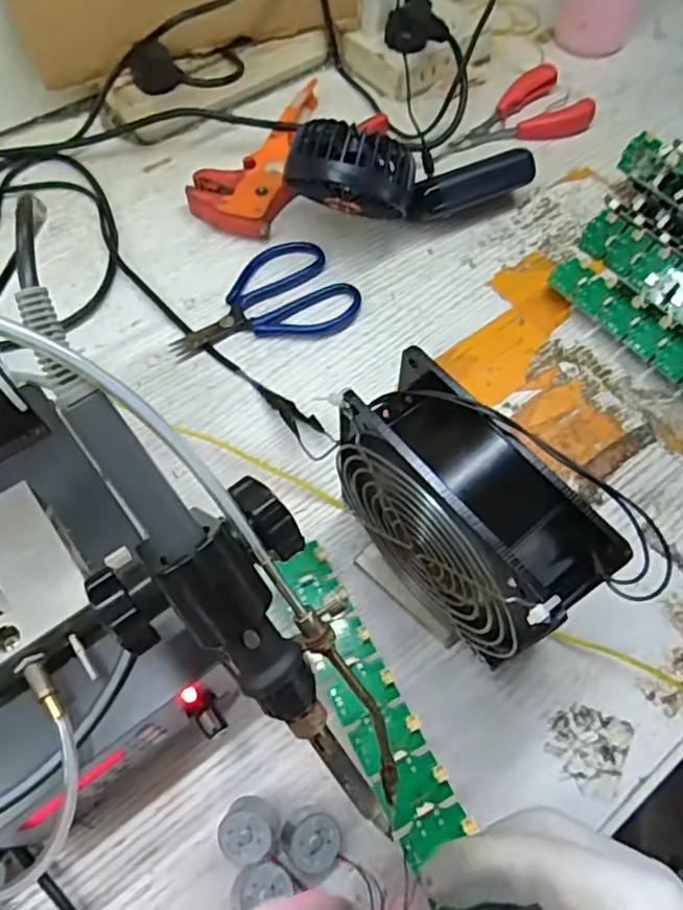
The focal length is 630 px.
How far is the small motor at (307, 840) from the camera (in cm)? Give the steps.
Opposite edges: (312, 810), (312, 880)
Physical size parallel to the image plane: about 3.1 cm
Size in the image = 880 - 810 = 70 px
Depth = focal length * physical size / size in the image = 630 * 3.1 / 70 = 27.9 cm
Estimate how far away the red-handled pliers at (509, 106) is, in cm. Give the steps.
Opposite edges: (447, 144), (594, 118)
Physical size parallel to the image plane: about 12.4 cm
Size in the image = sqrt((594 - 447)^2 + (144 - 118)^2) = 149 px
Depth = focal length * physical size / size in the image = 630 * 12.4 / 149 = 52.4 cm
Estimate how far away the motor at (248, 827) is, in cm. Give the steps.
Opposite edges: (247, 795), (247, 866)
Physical size parallel to the image plane: about 3.1 cm
Size in the image = 866 - 795 = 71 px
Depth = focal length * physical size / size in the image = 630 * 3.1 / 71 = 27.5 cm
